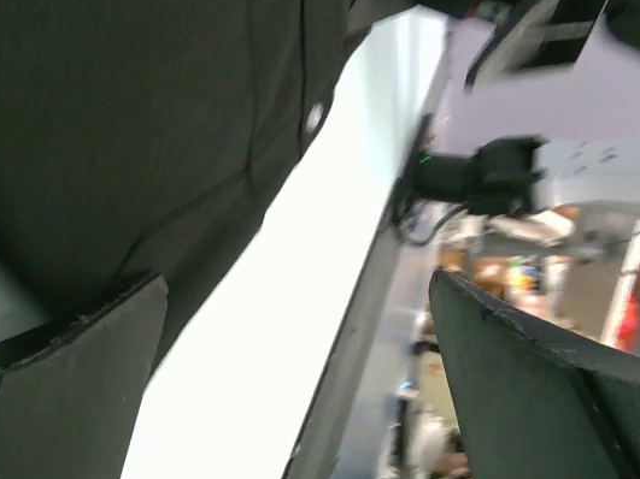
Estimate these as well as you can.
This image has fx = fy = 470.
Please tell me whether pixel (66, 469) or pixel (279, 94) is farther from the camera. Answer in a sentence. Pixel (279, 94) is further.
Please tell me whether pixel (65, 77) or pixel (206, 64) is farther from the camera. Answer in a sentence. Pixel (206, 64) is further.
Please tell me whether pixel (110, 449) or pixel (205, 169) is farther from the camera. Answer in a sentence. Pixel (205, 169) is further.
